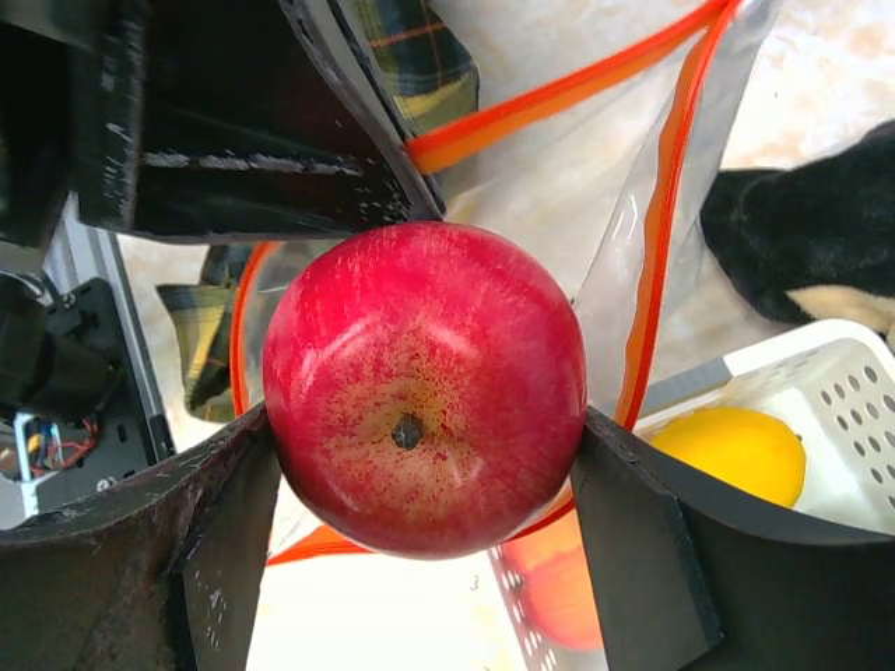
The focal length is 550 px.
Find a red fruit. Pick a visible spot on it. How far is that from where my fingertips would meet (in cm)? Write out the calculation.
Where the fingertips would meet: at (433, 414), depth ≈ 14.9 cm
Red fruit: at (424, 348), depth ≈ 10.8 cm
Ahead = object depth − fingertip depth = 10.8 − 14.9 = -4.1 cm
Right of the fingertips ≈ -0.1 cm
Down from the fingertips ≈ -1.8 cm
Distance = √(ahead² + right² + down²) = √((-4.1)² + (-0.1)² + (-1.8)²) = 4.5 cm
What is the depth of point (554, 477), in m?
0.118
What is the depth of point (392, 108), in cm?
13.0
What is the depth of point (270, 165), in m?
0.119
